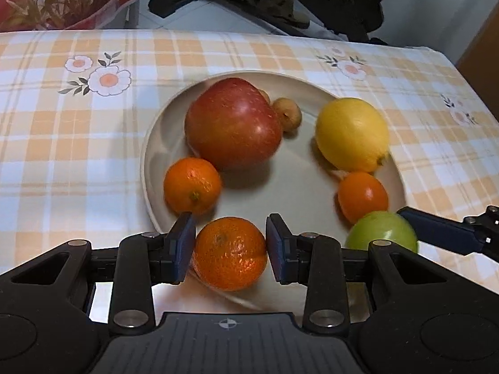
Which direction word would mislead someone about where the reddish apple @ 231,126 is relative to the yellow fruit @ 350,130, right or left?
Right.
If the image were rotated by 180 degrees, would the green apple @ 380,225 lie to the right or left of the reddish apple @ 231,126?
Left.
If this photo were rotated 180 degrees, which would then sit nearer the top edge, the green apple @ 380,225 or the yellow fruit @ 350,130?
The green apple.
